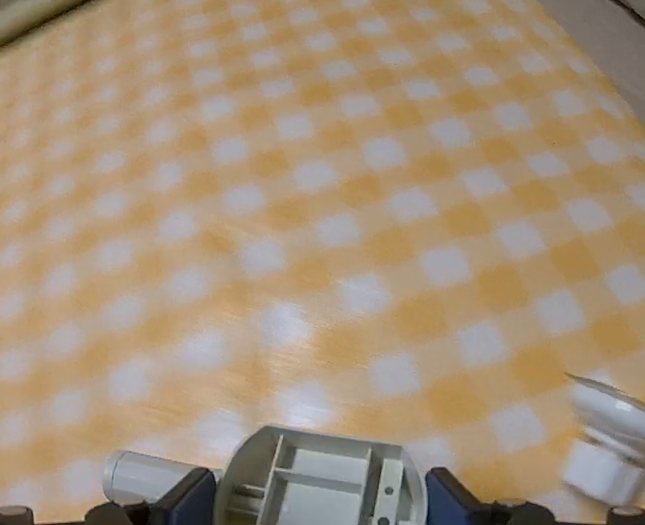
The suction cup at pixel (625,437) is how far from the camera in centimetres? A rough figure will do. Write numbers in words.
fifteen centimetres
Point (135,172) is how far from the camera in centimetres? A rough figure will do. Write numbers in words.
thirty centimetres
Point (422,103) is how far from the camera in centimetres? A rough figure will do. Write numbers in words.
twenty-nine centimetres
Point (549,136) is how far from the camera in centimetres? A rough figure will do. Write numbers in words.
twenty-six centimetres
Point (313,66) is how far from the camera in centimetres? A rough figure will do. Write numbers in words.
thirty-two centimetres
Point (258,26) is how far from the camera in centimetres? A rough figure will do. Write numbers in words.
thirty-six centimetres
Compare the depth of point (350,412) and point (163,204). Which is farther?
point (163,204)
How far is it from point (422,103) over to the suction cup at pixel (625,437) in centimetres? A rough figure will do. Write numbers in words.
twenty-one centimetres
